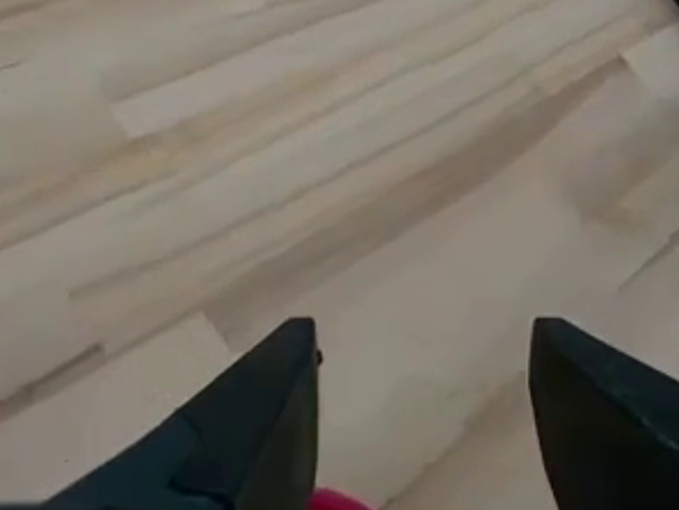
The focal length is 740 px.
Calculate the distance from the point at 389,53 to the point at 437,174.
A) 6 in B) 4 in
B
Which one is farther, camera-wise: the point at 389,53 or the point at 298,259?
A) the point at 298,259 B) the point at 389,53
B
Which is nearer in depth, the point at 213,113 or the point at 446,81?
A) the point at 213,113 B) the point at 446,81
A
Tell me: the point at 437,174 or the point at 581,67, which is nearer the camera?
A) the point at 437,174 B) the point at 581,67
A
